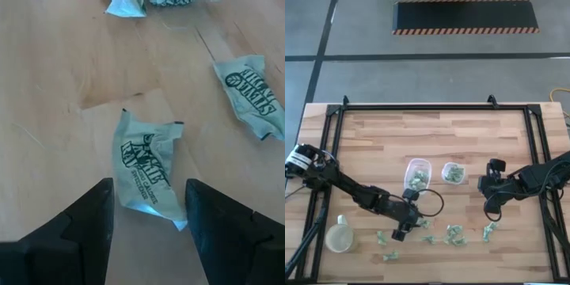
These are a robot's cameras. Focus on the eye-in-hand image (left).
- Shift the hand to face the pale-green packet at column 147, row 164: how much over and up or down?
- Left: 1 mm / up: 10 mm.
